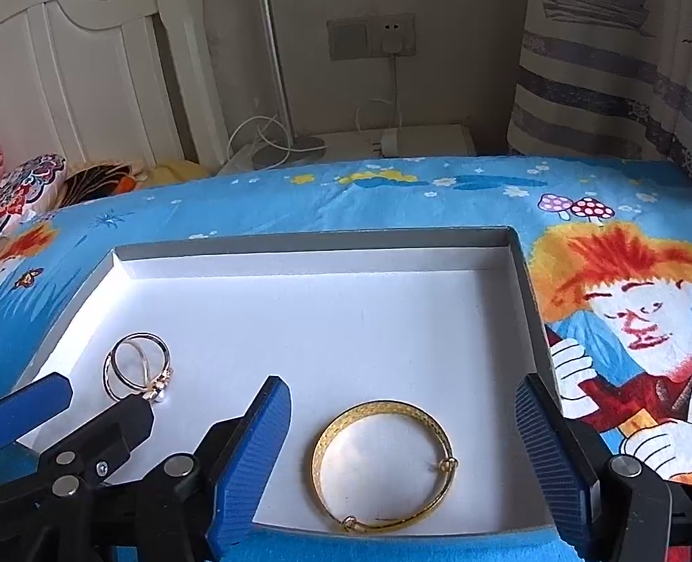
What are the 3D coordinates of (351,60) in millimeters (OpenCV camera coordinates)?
(-1, -450, 772)

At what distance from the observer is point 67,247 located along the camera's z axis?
36.2 centimetres

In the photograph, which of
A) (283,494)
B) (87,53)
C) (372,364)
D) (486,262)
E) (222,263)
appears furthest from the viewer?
(87,53)

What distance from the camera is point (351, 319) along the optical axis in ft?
0.772

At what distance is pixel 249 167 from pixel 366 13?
1.264 feet

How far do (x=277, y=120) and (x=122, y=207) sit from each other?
479 millimetres

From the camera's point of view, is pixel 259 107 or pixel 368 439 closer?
pixel 368 439

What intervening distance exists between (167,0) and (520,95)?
2.324 ft

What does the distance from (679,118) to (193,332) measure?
19.15 inches

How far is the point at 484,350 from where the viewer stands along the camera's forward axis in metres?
0.201

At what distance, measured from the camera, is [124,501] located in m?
0.072

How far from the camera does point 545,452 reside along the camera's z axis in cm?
8.4

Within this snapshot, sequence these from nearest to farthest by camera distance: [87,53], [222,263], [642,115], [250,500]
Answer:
[250,500] < [222,263] < [642,115] < [87,53]

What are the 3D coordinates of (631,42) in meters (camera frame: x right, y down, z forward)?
(0.356, -0.316, 0.380)

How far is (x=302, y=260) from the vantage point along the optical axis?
0.265 meters

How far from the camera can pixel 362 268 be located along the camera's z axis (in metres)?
0.261

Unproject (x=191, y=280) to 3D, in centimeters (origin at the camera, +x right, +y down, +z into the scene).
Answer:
(-11.2, 0.0, 28.7)

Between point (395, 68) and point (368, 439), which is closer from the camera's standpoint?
point (368, 439)

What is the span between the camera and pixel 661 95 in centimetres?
34.4

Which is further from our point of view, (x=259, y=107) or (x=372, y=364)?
(x=259, y=107)

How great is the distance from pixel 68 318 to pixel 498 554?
28.6cm

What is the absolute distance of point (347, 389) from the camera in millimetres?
199

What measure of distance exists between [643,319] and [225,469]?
23.0 centimetres
